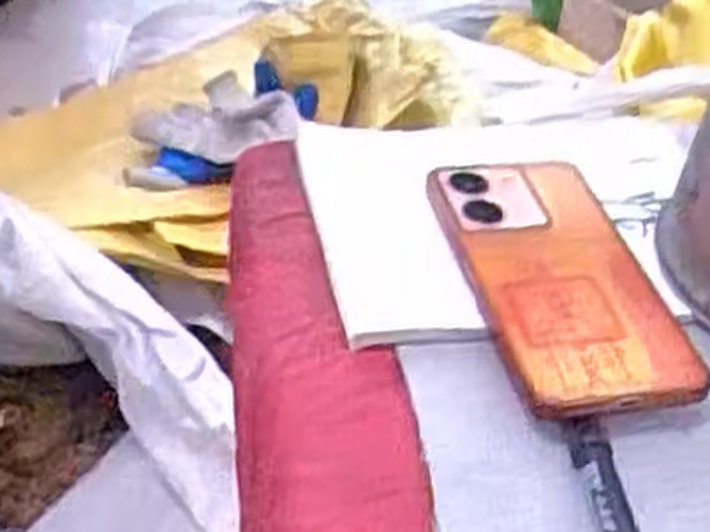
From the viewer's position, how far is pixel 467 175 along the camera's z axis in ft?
1.824

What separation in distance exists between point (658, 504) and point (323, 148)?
0.242 m

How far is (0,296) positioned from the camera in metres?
0.785

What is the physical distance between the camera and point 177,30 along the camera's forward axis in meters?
1.271

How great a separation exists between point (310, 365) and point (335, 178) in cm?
14.6

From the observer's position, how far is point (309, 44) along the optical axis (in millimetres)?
1005

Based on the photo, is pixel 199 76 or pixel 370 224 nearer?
pixel 370 224

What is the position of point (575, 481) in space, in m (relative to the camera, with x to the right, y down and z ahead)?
(0.081, 0.079, 0.444)

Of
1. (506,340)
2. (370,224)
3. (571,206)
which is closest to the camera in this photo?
(506,340)

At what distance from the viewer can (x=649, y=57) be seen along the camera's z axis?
0.919 meters

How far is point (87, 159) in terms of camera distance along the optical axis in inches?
40.77

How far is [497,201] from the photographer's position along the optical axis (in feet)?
1.787

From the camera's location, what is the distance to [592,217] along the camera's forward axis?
0.537m

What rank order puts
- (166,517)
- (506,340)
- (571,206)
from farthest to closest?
1. (166,517)
2. (571,206)
3. (506,340)

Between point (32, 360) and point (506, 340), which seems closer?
point (506, 340)

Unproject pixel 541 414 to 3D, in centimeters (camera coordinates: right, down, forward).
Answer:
(7.1, 5.6, 45.9)

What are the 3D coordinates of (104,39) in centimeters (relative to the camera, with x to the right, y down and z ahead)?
(-26.4, -23.9, 130.0)

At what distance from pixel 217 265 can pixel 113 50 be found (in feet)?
1.572

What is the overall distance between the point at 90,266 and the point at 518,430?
0.360 m

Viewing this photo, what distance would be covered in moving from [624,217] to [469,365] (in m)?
0.128

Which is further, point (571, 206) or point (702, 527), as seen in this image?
point (571, 206)

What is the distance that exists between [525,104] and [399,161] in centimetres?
56.3

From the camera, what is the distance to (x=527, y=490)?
443mm
